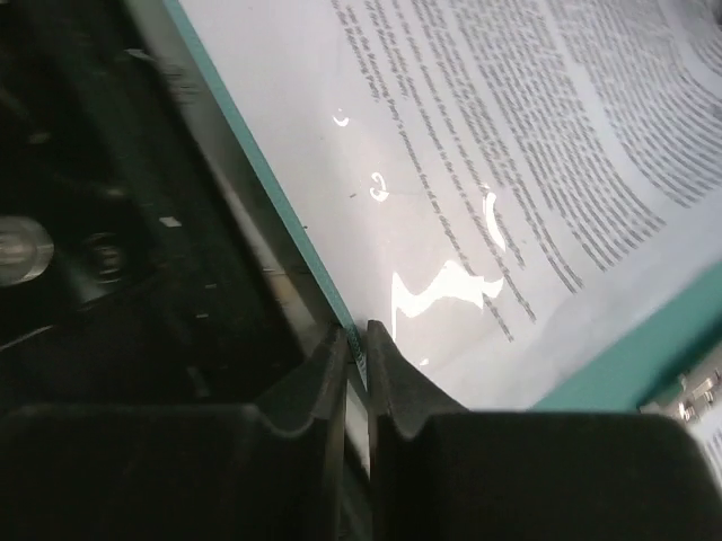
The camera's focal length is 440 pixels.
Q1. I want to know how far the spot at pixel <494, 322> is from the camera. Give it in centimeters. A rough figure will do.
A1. 18

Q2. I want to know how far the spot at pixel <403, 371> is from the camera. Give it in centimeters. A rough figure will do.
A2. 10

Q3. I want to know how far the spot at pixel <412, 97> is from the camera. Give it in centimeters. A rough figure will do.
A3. 17

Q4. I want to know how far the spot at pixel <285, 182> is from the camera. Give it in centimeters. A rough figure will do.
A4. 15

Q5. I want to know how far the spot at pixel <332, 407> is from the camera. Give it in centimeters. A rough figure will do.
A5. 8

